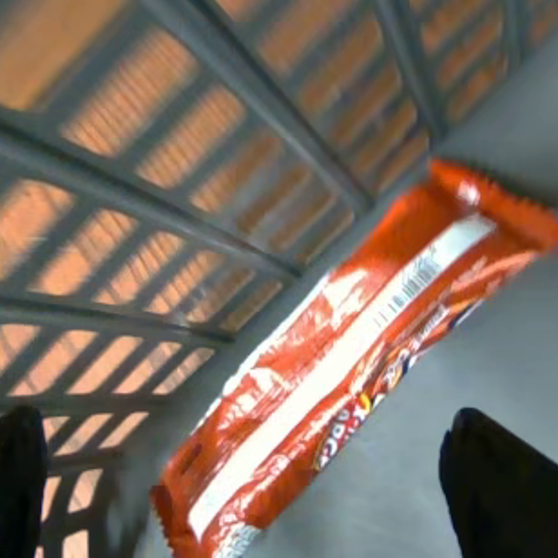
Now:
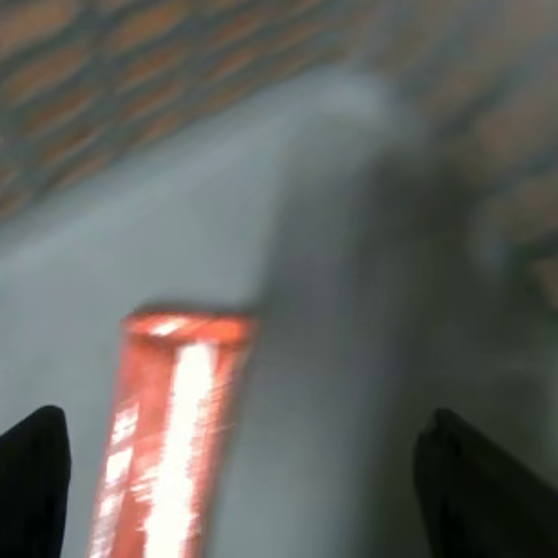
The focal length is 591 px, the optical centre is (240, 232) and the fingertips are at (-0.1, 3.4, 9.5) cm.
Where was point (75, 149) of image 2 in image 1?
[391, 145]
